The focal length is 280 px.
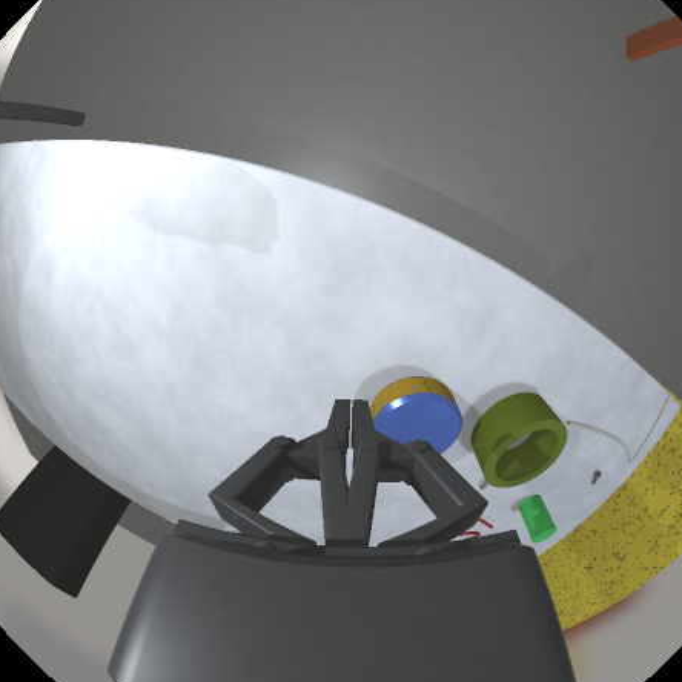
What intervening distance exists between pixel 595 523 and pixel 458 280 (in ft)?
2.485

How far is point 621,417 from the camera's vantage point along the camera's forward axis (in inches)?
10.48

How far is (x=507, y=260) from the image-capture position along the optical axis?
1.038 metres

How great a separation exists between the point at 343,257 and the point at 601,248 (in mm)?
1550

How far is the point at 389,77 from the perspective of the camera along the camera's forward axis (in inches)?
30.03

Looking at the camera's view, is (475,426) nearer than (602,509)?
Yes

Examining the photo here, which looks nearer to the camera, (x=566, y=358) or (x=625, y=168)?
(x=566, y=358)

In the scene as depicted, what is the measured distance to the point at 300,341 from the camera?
24.4 cm

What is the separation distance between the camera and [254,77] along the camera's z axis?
77.7 centimetres

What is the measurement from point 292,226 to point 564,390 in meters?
0.330

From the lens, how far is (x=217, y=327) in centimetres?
24.4

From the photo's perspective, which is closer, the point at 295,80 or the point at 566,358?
the point at 566,358

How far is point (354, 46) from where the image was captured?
0.703 meters

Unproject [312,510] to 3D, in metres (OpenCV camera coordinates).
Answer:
(-0.042, 0.241, 0.353)

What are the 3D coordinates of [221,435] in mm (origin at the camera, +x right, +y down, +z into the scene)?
(-140, 111, 301)

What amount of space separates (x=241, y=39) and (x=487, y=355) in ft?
4.994

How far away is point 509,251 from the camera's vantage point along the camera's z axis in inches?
40.20
